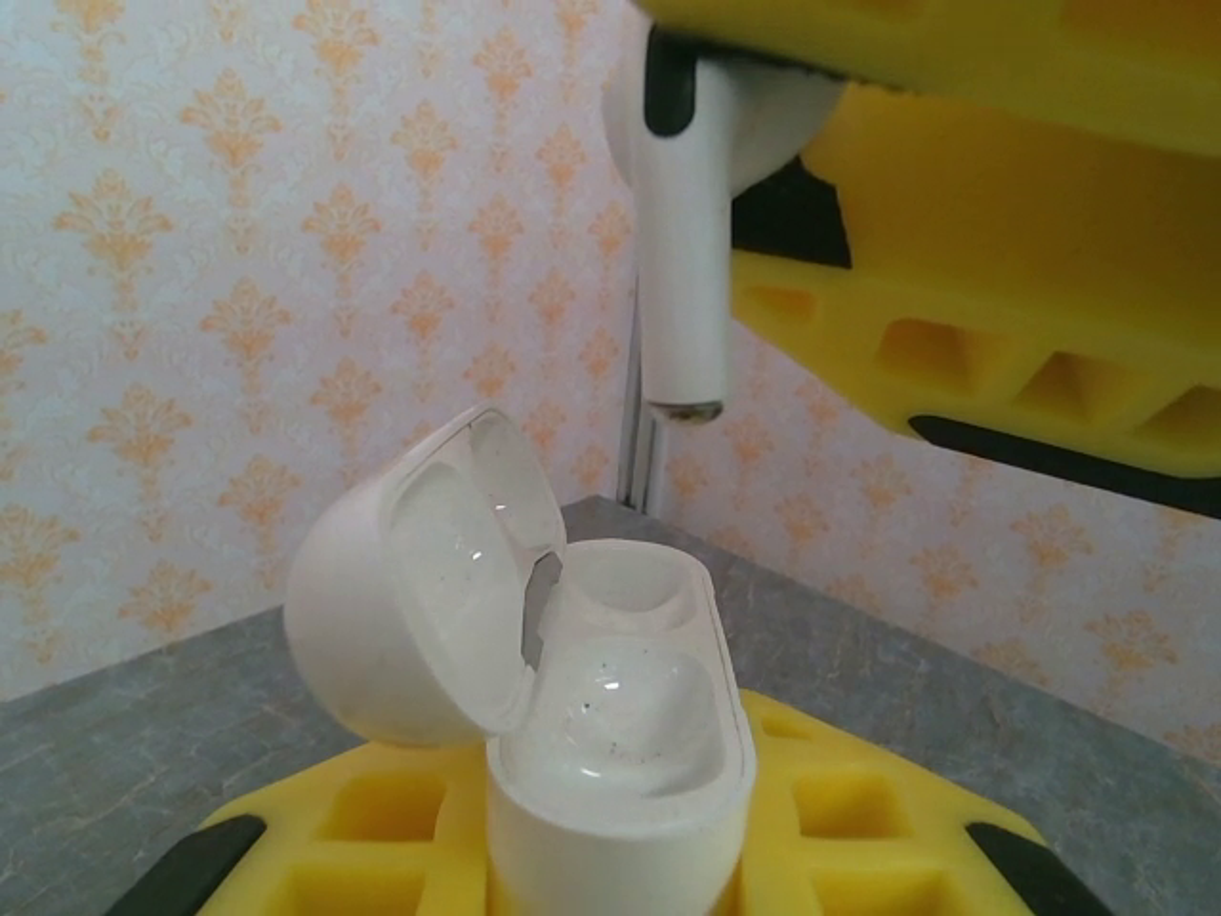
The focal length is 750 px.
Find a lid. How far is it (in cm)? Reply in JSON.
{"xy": [409, 628], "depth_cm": 4.8}
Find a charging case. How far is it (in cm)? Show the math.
Pixel: (447, 619)
Opposite edges: (366, 480), (733, 869)
Span in pixels = sqrt((733 - 366)^2 + (869 - 480)^2) = 535 px
True span: about 4.0 cm
Depth = focal length * true span / span in pixels = 750 * 4.0 / 535 = 5.6 cm
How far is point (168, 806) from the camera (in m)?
0.40
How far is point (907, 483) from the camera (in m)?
0.67
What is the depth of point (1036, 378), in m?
0.07
